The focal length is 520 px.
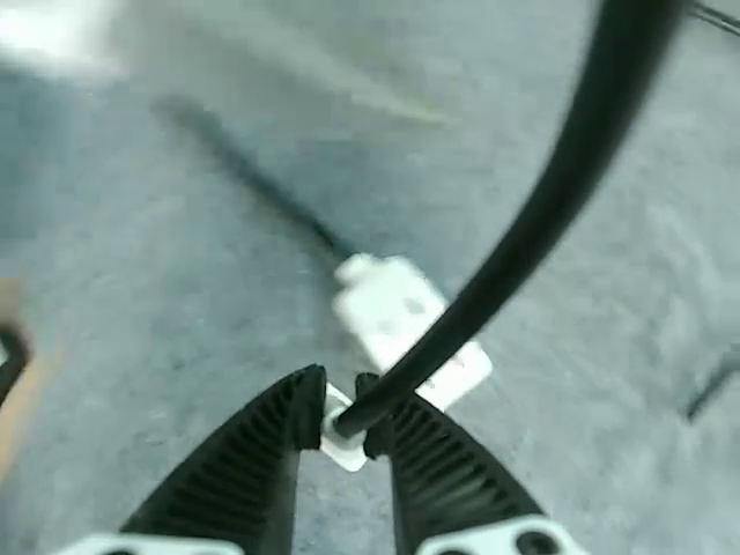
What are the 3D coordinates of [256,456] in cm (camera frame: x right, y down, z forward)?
(-2.3, 3.2, 9.4)

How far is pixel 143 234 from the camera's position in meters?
0.18

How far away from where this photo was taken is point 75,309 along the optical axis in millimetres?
172

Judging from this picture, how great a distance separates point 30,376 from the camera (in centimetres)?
16.9

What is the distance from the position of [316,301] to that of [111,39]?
0.12 m

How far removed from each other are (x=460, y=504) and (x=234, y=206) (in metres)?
0.13

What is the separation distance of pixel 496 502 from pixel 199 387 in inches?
4.76

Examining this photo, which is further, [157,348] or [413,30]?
[413,30]

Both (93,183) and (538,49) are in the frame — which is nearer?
(93,183)

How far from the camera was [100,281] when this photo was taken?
0.17 metres

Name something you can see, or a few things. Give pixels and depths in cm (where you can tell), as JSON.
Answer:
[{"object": "white socket", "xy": [399, 310], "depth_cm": 16.9}, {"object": "white plug", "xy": [341, 449]}]

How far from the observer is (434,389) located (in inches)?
6.52

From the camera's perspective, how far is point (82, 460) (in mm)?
169

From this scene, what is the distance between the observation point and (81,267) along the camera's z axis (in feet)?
0.57

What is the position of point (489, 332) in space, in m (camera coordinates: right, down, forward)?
(0.039, 0.020, 0.190)

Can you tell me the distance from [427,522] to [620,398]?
136 millimetres

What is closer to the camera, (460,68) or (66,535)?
(66,535)

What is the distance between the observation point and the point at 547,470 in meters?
0.19
